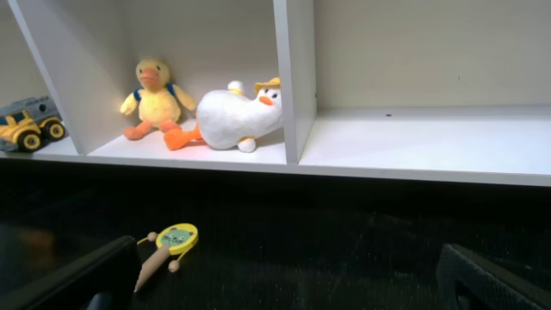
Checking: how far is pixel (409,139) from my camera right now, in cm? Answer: I'd say 35.1 cm.
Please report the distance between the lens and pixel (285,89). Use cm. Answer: Depth: 28.4 cm.
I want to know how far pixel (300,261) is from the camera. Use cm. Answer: It's roughly 30.9 cm from the lens.
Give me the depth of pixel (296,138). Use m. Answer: Around 0.307 m.
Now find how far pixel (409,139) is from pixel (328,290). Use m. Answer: Roughly 0.207 m in a straight line.
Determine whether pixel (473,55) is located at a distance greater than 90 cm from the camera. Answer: no
